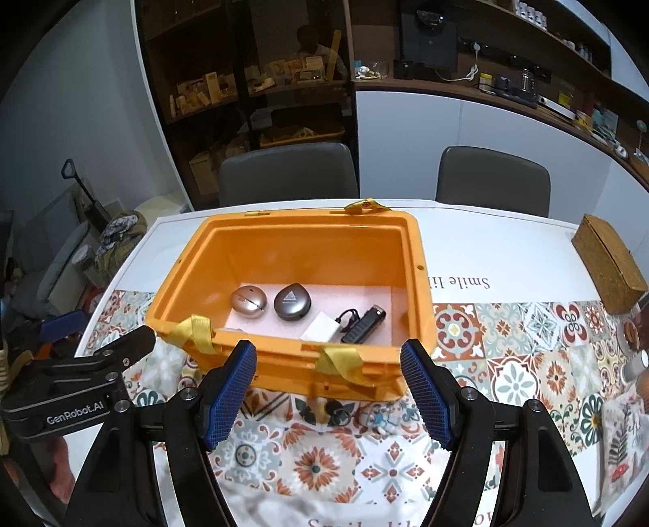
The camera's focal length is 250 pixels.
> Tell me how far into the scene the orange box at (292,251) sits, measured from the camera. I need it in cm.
Approx. 35.1 centimeters
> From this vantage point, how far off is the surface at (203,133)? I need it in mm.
Approx. 1055 millimeters
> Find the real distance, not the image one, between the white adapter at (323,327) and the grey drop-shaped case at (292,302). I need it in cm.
Approx. 6.6 centimeters
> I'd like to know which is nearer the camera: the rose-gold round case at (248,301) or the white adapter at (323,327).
The white adapter
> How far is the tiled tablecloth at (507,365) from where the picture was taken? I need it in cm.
Approx. 28.6 centimeters
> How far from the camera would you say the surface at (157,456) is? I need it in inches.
Approx. 9.2 inches
